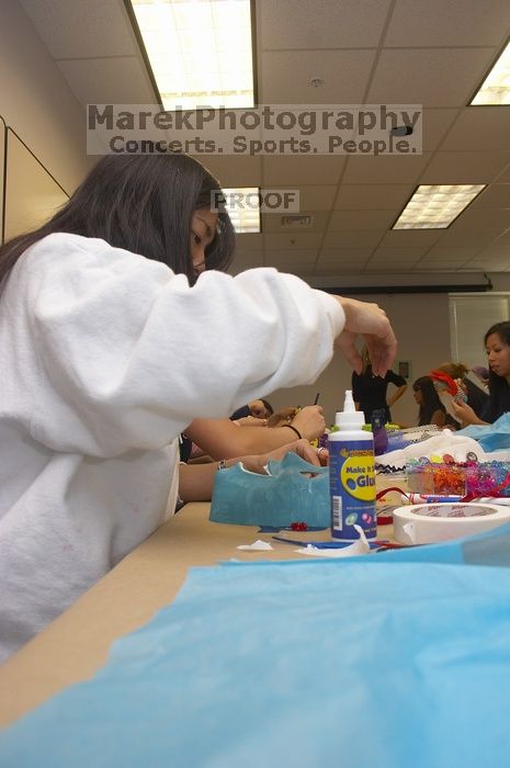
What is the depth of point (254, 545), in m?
0.658
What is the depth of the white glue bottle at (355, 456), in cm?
66.4
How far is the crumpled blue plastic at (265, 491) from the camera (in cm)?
84.4
